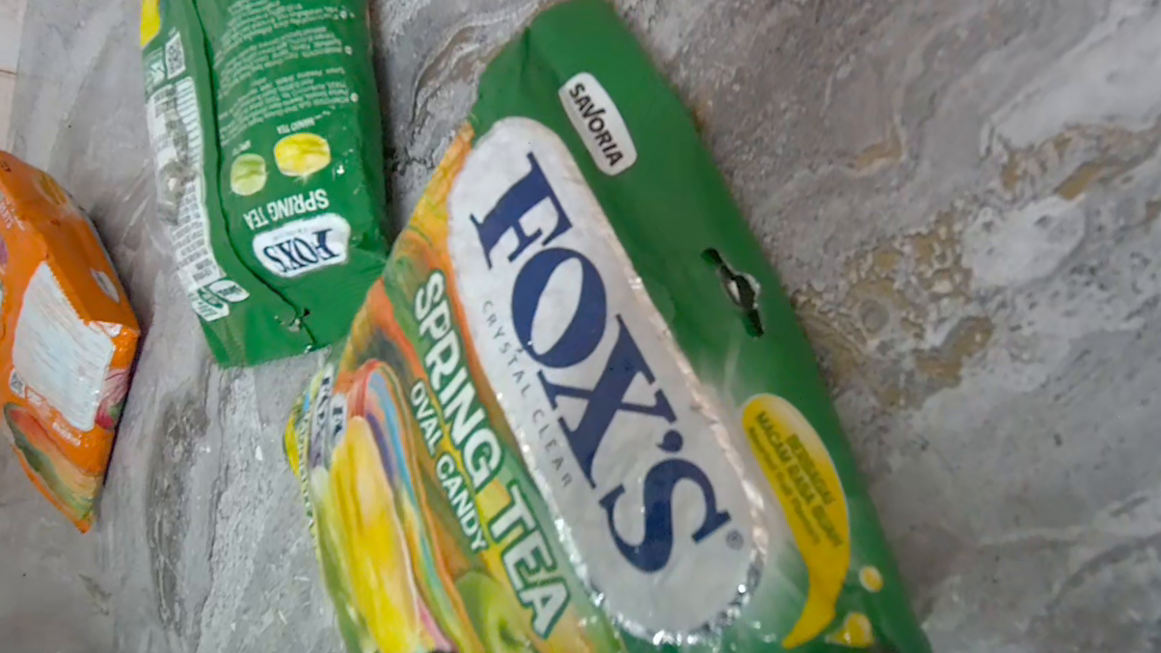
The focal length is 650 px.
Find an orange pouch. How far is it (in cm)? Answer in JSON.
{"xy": [56, 320], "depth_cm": 30.6}
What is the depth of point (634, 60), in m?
0.13
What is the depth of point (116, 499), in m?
0.35
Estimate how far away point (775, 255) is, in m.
0.13
